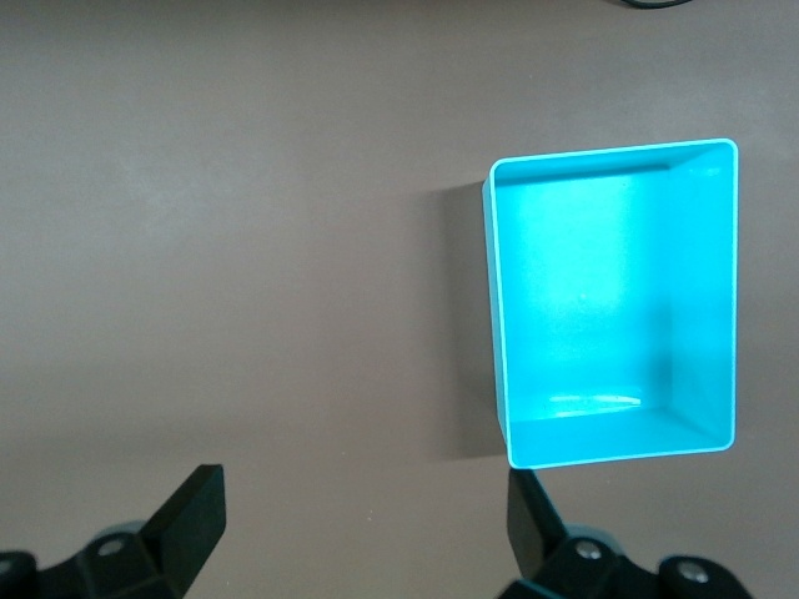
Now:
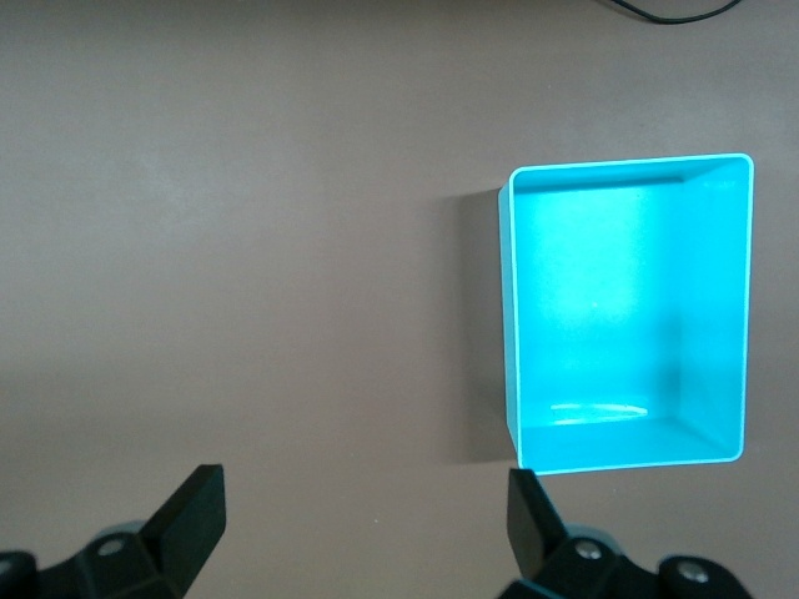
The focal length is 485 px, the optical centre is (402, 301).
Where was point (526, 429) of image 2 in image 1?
[515, 423]
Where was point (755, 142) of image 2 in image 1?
[741, 127]
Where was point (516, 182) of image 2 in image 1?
[497, 175]
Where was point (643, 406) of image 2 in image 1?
[636, 396]
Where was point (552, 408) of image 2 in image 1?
[544, 401]
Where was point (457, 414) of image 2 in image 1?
[447, 410]
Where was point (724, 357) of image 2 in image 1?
[714, 345]
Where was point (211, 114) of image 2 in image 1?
[189, 113]
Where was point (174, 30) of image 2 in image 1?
[148, 29]
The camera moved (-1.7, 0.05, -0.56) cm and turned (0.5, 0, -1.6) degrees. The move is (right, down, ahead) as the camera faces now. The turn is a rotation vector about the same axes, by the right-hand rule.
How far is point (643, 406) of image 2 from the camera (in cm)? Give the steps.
In image 1: (636, 396)
Lens distortion: small
Without the rotation = (636, 396) rotated by (-0.5, 0, 1.6) degrees = (634, 407)
Shift in x = 634 - 643 = -9 px, too small to triangulate
Depth: about 61.3 cm
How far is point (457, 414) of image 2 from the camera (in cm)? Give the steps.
In image 1: (447, 410)
Lens distortion: small
Without the rotation = (447, 410) rotated by (-0.5, 0, 1.6) degrees = (444, 416)
Shift in x = 444 - 457 = -13 px
Pixels from centre = 444 - 402 = 42 px
Depth = (focal length * move right - pixels from centre * move ahead) / shift = (485 * (-1.7) - 42 * (-0.56)) / (-13) = (-824.5 - (-23.52)) / (-13) = -800.98 / (-13) = 61.6 cm
